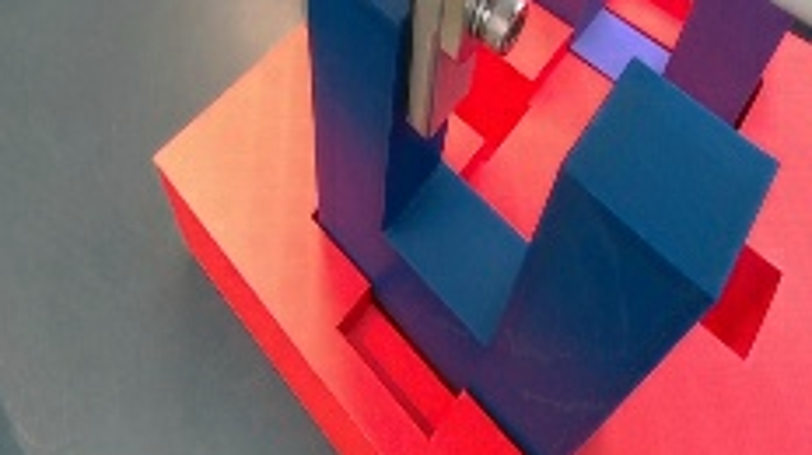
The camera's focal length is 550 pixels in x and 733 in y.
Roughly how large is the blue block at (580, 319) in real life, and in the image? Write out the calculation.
Physical size ≈ 9.1 cm
Opposite edges: (507, 430), (712, 121)
Apparent size = sqrt((712 - 507)^2 + (430 - 121)^2) = 371 px
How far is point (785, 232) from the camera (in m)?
0.199
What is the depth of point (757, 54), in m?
0.199
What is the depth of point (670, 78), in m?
0.228
